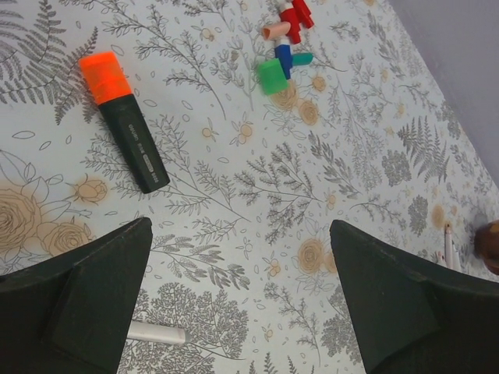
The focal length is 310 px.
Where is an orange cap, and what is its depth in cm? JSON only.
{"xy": [106, 76], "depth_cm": 21.4}
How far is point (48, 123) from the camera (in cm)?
20.9
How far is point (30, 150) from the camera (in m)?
0.204
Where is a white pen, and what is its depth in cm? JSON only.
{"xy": [156, 333], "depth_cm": 23.7}
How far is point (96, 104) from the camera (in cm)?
22.5
